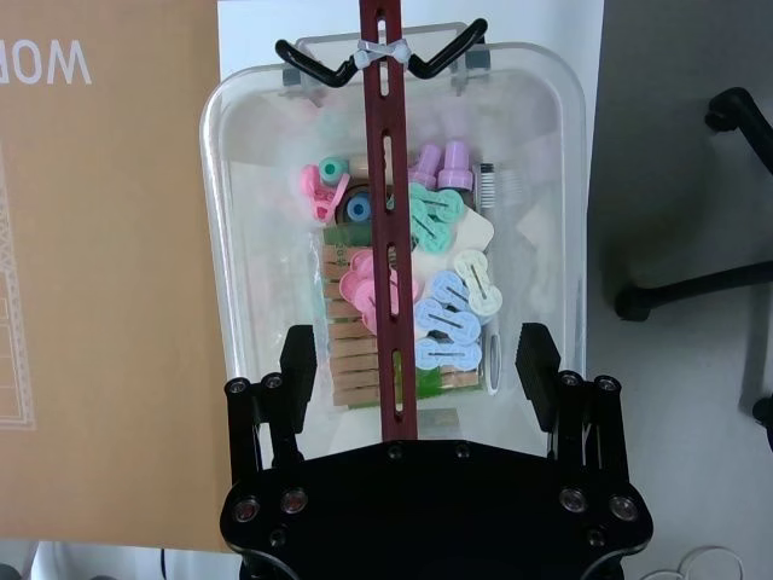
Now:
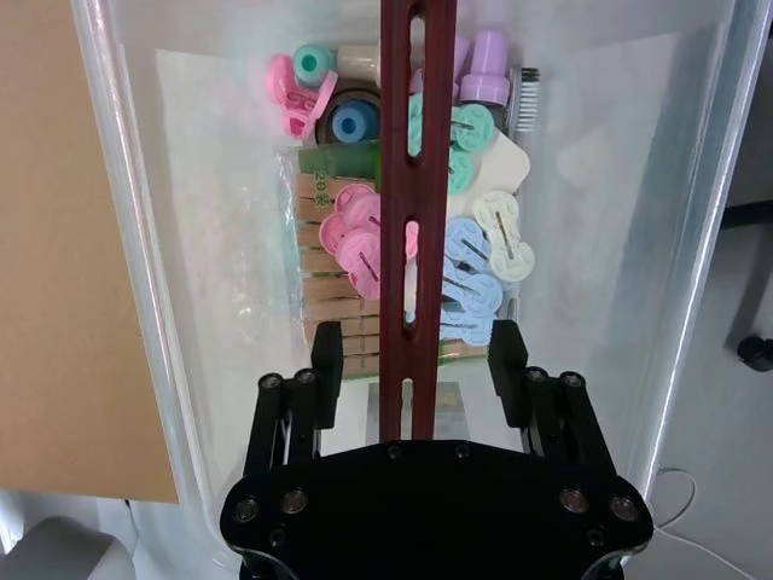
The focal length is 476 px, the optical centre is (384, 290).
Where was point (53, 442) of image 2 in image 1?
[114, 489]
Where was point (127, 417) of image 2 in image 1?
[179, 463]
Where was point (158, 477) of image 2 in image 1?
[202, 522]
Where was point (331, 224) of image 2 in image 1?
[348, 279]
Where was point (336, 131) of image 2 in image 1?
[350, 213]
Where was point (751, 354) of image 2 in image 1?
[764, 415]
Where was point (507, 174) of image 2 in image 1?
[477, 237]
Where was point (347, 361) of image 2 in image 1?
[361, 392]
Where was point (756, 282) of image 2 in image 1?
[756, 343]
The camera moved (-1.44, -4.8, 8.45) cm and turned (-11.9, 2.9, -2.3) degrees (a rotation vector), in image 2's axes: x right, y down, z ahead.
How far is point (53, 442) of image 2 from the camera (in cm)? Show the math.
Match in image 1: (114, 489)
Lens distortion: small
With the camera's turn undone = (114, 489) rotated by (11.9, -2.9, 2.3) degrees = (93, 374)
Parallax in y = 374 - 442 = -68 px
Pixels from centre = 374 - 290 = 84 px
Depth = (focal length · move down - pixels from centre · move ahead) / parallax = (476 · (-4.8) - 84 · 8.45) / (-68) = (-2284.8 - 709.8) / (-68) = -2994.6 / (-68) = 44.0 cm
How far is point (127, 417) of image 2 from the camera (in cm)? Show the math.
Match in image 1: (179, 463)
Lens distortion: small
With the camera's turn undone = (179, 463) rotated by (11.9, -2.9, 2.3) degrees = (156, 352)
Parallax in y = 352 - 417 = -65 px
Pixels from centre = 352 - 290 = 62 px
Depth = (focal length · move down - pixels from centre · move ahead) / parallax = (476 · (-4.8) - 62 · 8.45) / (-65) = (-2284.8 - 523.9) / (-65) = -2808.7 / (-65) = 43.2 cm
